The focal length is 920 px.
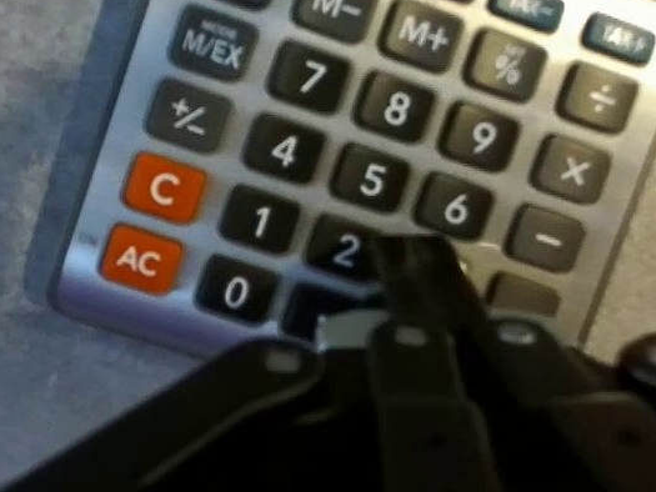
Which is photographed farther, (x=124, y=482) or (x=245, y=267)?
(x=245, y=267)

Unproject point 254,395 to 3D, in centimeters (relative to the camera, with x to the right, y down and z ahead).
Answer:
(-0.9, 1.8, 11.3)

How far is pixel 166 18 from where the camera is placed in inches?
6.51

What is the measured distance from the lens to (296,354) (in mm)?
122

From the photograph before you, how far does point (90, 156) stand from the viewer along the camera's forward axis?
0.167 meters

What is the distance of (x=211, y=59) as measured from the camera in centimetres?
16.6

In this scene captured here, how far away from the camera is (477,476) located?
3.71 inches

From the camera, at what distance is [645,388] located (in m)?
0.121

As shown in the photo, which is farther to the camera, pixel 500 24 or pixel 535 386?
pixel 500 24

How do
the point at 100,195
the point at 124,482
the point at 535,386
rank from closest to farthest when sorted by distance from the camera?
the point at 124,482 < the point at 535,386 < the point at 100,195

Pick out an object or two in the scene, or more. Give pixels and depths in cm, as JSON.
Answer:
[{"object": "calculator", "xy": [374, 134], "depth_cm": 17.5}]

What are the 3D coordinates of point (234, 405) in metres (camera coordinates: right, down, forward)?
(-0.011, 0.019, 0.111)

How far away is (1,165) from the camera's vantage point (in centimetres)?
17.7

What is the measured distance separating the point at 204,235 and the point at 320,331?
1.16 inches

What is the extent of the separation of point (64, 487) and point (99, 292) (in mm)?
79

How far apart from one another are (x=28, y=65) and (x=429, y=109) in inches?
3.10

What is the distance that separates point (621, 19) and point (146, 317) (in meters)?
0.107

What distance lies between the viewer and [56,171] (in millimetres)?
178
